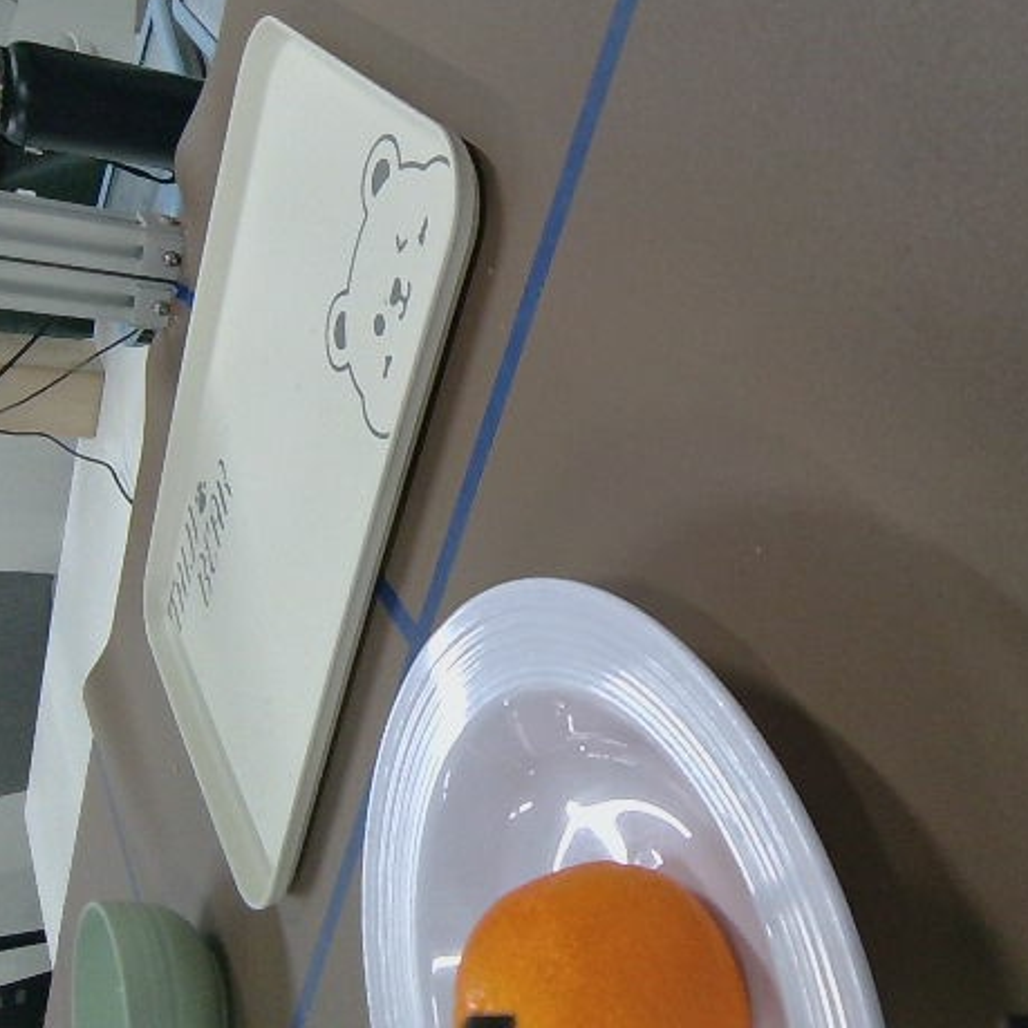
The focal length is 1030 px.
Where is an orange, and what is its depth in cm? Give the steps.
Pixel: (596, 944)
Edge pixels: (466, 945), (729, 945)
Size in the image = 729 - 466 = 263 px
Actual size ≈ 5.8 cm
Depth = focal length · actual size / size in the image = 1030 · 5.8 / 263 = 22.7 cm
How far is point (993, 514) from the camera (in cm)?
20.6
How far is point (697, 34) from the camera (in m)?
0.279
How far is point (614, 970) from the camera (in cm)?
21.4
